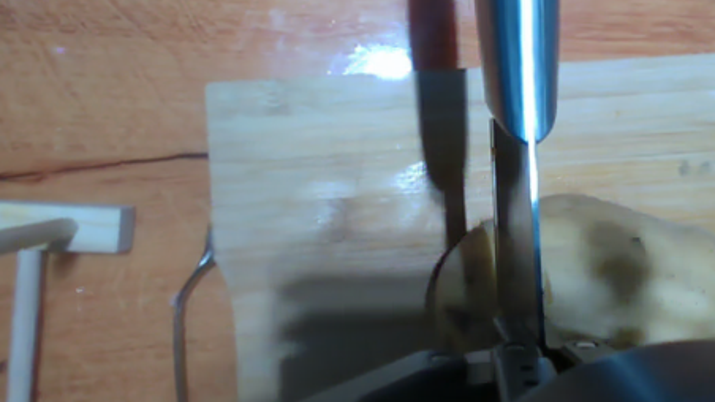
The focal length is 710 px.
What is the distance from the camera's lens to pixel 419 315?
0.317 m

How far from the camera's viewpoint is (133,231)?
331 mm

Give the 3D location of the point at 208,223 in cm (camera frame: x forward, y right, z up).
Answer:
(33.1, -6.8, -1.0)

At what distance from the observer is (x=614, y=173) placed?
12.46 inches

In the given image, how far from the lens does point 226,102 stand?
31.4 cm

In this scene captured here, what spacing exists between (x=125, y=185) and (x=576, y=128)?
0.205 metres

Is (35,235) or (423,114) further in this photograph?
(423,114)

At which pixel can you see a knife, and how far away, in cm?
[516, 75], 18.0 cm

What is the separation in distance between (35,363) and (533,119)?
0.256 metres

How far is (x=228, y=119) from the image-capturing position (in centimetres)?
31.4

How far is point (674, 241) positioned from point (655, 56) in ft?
0.352

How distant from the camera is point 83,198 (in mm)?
331

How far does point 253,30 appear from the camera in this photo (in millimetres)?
330

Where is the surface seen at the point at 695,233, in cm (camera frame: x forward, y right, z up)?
(27.6, 13.3, -1.3)

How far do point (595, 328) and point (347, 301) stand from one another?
4.26 inches

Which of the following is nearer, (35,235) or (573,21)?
(35,235)

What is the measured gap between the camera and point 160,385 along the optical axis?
331 millimetres

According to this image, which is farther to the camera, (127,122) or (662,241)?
(127,122)
